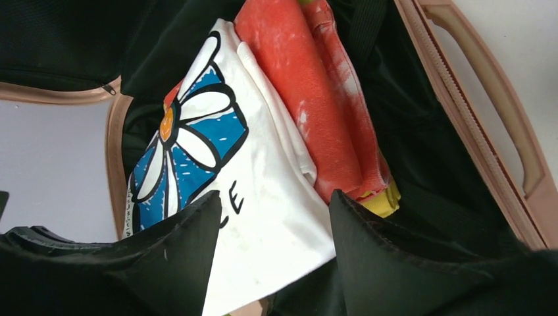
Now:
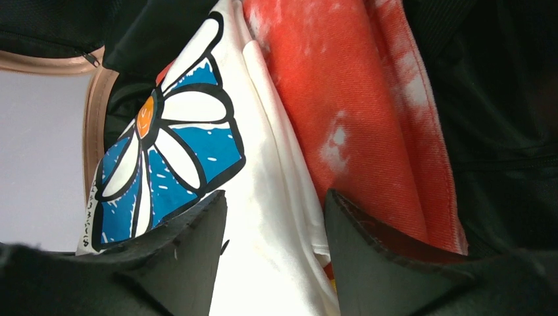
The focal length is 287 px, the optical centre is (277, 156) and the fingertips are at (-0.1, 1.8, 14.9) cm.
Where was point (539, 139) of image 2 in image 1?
[432, 109]
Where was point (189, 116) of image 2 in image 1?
[202, 112]
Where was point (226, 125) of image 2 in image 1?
[230, 110]
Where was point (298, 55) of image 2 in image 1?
[272, 68]
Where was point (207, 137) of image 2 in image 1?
[217, 123]
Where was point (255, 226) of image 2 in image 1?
[260, 174]
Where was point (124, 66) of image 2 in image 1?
[137, 92]
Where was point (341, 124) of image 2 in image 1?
[303, 109]
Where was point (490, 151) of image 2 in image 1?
[405, 120]
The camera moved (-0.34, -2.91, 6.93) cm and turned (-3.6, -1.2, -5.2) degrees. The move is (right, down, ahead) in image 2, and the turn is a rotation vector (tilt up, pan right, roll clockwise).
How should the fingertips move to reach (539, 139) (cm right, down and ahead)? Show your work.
Match in image 1: (432, 109)
Lens distortion: small
With the camera's turn undone = (432, 109) rotated by (3.6, 1.2, 5.2) degrees = (446, 105)
Disparity in x = 446 - 539 = -93 px
Pixels from centre = 446 - 277 = 169 px
Depth = (focal length * move right - pixels from centre * move ahead) / disparity = (287 * (-0.34) - 169 * 6.93) / (-93) = (-97.58 - 1171.17) / (-93) = -1268.75 / (-93) = 13.6 cm
Right of the camera: about 12.7 cm
Down from the camera: about -0.7 cm
From the fingertips = (right, down, depth) - fingertips = (12.7, -0.7, 13.6) - (-0.1, 1.8, 14.9) = (12.8, -2.5, -1.3) cm
Is that point where the fingertips would close? no
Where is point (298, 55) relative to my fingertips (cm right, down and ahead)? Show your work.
Match in image 1: (272, 68)
Lens distortion: small
With the camera's turn undone = (272, 68) rotated by (3.6, 1.2, 5.2) degrees = (287, 48)
Disparity in x = 287 - 298 = -11 px
Pixels from centre = 287 - 277 = 10 px
Depth = (focal length * move right - pixels from centre * move ahead) / disparity = (287 * (-0.34) - 10 * 6.93) / (-11) = (-97.58 - 69.3) / (-11) = -166.88 / (-11) = 15.2 cm
Right of the camera = (x - centre x) * depth / focal length = (298 - 277) * 15.2 / 287 = 1.1 cm
Down from the camera = (y - centre y) * depth / focal length = (55 - 156) * 15.2 / 287 = -5.3 cm
From the fingertips = (right, down, depth) - fingertips = (1.1, -5.3, 15.2) - (-0.1, 1.8, 14.9) = (1.2, -7.1, 0.3) cm
Is that point where the fingertips would close? no
